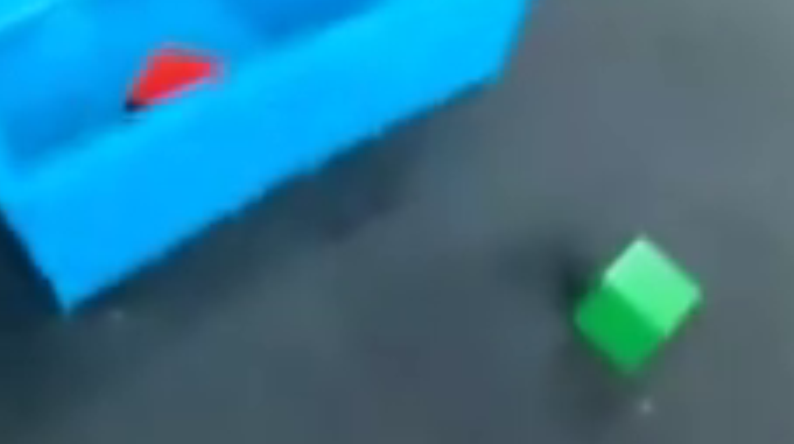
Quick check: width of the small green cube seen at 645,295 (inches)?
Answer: around 1.6 inches
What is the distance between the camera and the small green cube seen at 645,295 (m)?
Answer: around 0.248 meters
